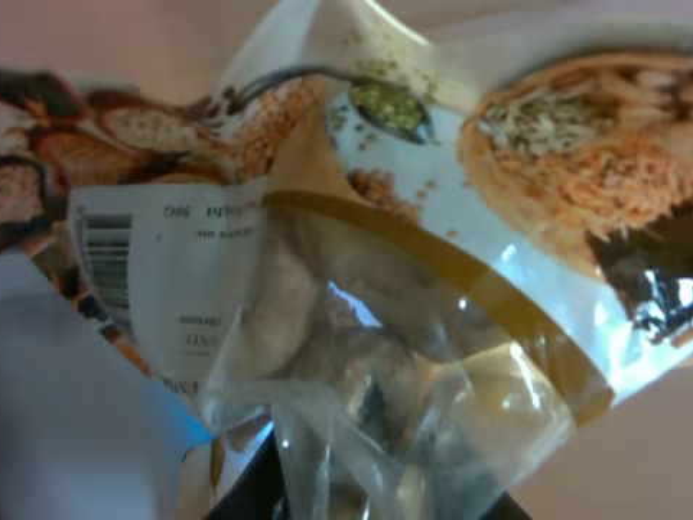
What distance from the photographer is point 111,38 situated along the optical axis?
187mm

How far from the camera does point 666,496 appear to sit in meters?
0.296

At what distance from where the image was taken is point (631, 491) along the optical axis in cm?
30.1

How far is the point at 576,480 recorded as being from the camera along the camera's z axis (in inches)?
12.13

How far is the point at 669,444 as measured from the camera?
281 millimetres

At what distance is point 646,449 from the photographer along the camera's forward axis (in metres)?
0.286

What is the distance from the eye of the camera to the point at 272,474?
66mm
